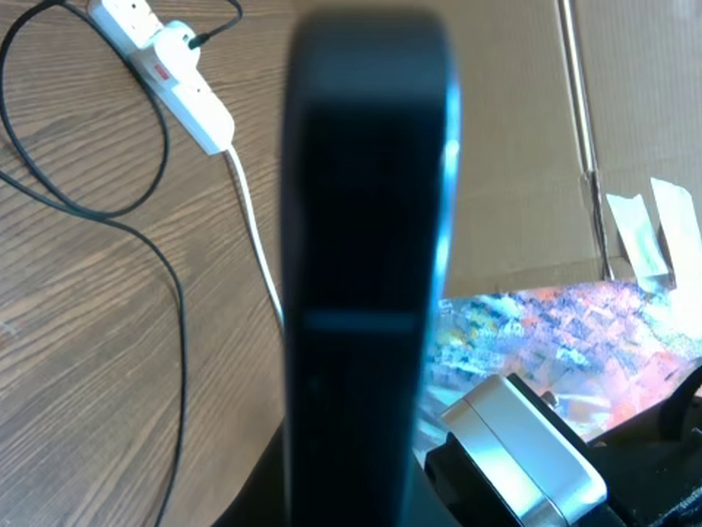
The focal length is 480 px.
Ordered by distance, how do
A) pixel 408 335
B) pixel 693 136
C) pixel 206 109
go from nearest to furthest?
pixel 408 335 → pixel 206 109 → pixel 693 136

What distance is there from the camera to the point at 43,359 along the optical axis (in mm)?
361

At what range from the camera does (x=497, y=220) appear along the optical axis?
958 mm

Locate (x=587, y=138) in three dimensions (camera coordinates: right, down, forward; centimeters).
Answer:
(41.0, -21.8, 85.5)

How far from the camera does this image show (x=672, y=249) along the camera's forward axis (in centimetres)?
90.1

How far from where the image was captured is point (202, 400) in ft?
1.684

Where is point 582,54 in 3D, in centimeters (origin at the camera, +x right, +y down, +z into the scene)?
(37.9, -34.2, 80.3)

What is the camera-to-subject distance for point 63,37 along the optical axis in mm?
422

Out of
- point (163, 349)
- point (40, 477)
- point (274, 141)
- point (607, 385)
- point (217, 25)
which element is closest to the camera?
point (40, 477)

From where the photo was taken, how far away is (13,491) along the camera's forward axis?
32.6 centimetres

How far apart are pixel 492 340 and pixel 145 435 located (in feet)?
2.756

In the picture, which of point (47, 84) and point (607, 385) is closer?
point (47, 84)

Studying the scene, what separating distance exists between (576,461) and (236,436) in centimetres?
49.5

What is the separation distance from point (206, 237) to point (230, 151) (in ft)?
0.423

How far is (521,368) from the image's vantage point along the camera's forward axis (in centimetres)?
111.4

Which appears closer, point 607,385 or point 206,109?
point 206,109

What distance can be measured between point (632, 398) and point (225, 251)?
0.960 metres

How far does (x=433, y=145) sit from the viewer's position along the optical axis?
0.140ft

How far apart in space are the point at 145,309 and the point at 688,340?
1024 millimetres

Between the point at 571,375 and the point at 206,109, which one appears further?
the point at 571,375

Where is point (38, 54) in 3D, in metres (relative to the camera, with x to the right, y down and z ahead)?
(-0.274, -0.183, 0.397)

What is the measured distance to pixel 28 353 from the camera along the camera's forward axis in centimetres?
35.1
